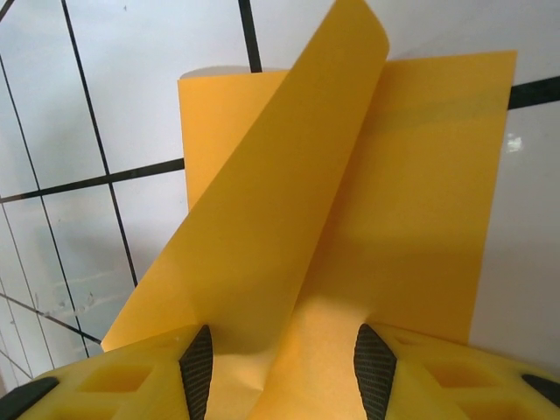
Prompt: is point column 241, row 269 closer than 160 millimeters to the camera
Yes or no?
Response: Yes.

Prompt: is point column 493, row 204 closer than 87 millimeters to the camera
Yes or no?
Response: Yes.

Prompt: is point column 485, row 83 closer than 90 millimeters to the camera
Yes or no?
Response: Yes.

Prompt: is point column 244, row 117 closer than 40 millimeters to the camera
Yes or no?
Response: No.

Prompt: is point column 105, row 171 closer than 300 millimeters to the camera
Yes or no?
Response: Yes.

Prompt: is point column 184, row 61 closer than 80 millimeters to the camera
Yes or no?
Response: No.

